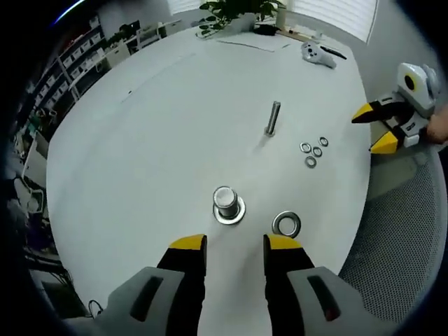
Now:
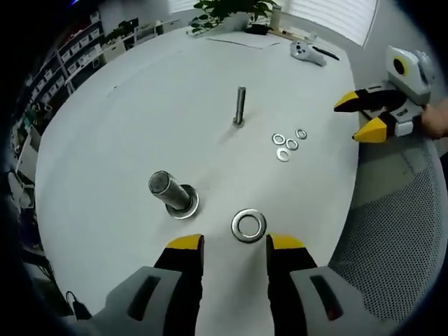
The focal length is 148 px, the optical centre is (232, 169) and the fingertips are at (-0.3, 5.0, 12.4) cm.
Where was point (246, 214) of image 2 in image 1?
[285, 216]
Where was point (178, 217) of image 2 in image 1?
[225, 222]
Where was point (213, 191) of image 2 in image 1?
[252, 197]
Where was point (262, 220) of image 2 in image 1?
[297, 221]
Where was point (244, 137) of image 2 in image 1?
[275, 146]
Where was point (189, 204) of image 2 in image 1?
[236, 211]
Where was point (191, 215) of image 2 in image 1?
[238, 220]
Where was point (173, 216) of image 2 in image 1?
[221, 222]
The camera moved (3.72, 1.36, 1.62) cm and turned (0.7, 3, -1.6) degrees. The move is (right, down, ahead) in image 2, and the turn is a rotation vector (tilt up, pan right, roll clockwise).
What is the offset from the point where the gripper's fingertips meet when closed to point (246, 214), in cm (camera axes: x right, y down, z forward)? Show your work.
In image 1: (285, 216)
Lens distortion: too large to triangulate
Depth ≈ 15.1 cm
Right of the camera = (x − centre x) × depth ÷ focal length = (246 − 232) × 15.1 ÷ 148 = 1.4 cm
Down from the camera = (y − centre y) × depth ÷ focal length = (214 − 169) × 15.1 ÷ 148 = 4.6 cm
From the fingertips = (right, down, depth) − fingertips = (1.4, 4.6, 15.1) − (-0.3, 5.0, 12.4) = (1.7, -0.4, 2.7) cm
Between the fingers? no
